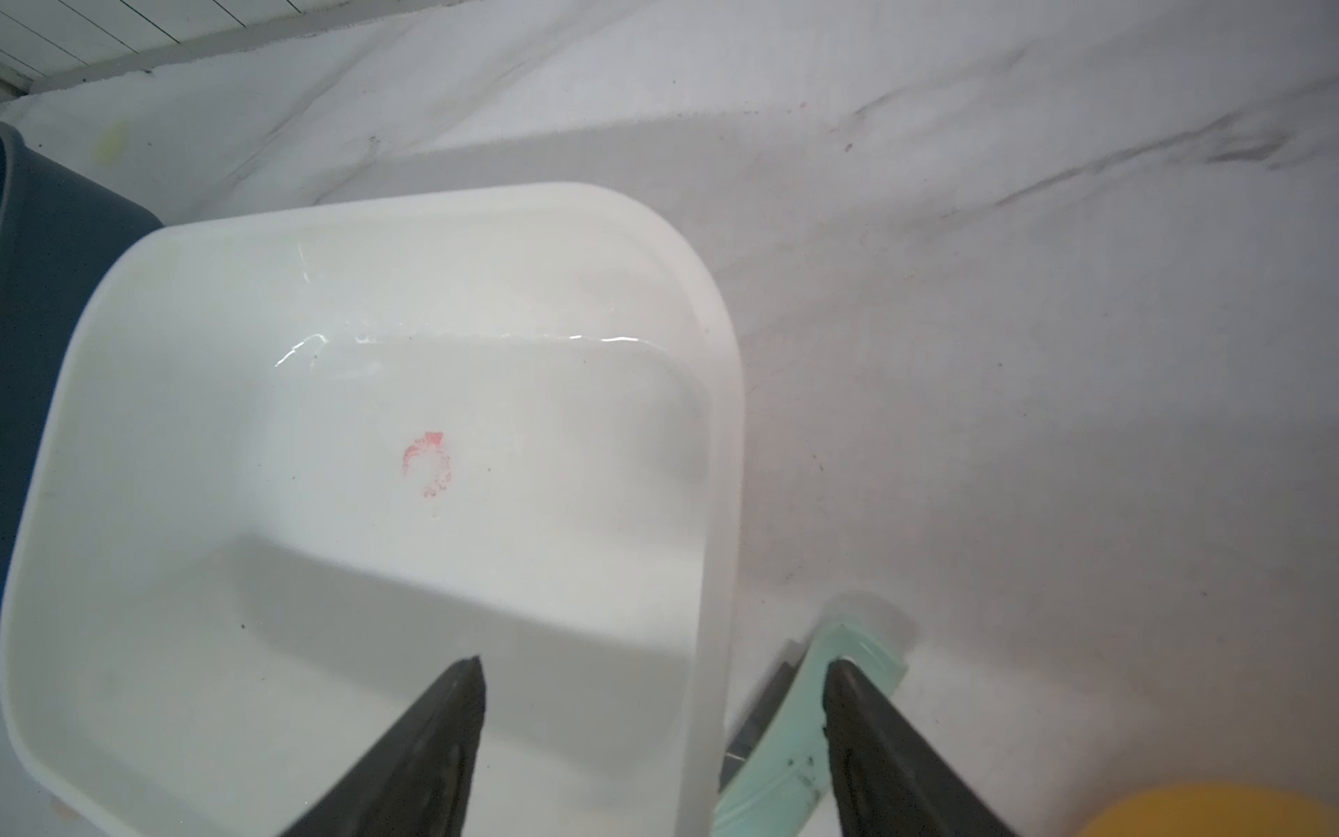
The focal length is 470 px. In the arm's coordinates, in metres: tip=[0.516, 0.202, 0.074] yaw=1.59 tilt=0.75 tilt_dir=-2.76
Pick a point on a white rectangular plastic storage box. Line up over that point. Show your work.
White rectangular plastic storage box: at (392, 455)
Spot straight below the gripper: (706, 637)
Gap right in the image ≈ -0.127 m
Gap up in the image ≈ 0.055 m
Image right, in the arm's axes = (cos(yaw), sin(yaw)) = (cos(1.59), sin(1.59)) = (-0.019, 1.000)
Image up, in the arm's axes = (-sin(yaw), cos(yaw)) = (-1.000, -0.019)
Move = gap right × image right + gap up × image up = -0.127 × (-0.019, 1.000) + 0.055 × (-1.000, -0.019) = (-0.053, -0.128) m
New position = tip + move = (0.516, 0.202) + (-0.053, -0.128) = (0.463, 0.074) m
Distance to move = √((-0.053)² + (-0.128)²) = 0.139 m
Lined up before the move (within 0.02 m)? 0.139 ≥ 0.02, so no
